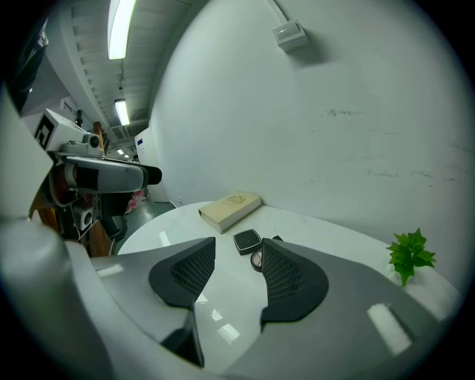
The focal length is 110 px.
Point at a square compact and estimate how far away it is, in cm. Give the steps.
Position in the image: (246, 241)
Opposite edges: (236, 246), (260, 237)
Apparent size = sqrt((260 - 236)^2 + (246 - 237)^2) = 26 px
Physical size: about 6.5 cm
Distance from the camera = focal length * physical size / apparent size = 110 * 6.5 / 26 = 27.5 cm
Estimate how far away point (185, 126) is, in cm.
77.8
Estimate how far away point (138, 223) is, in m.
1.949
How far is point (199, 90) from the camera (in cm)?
52.8
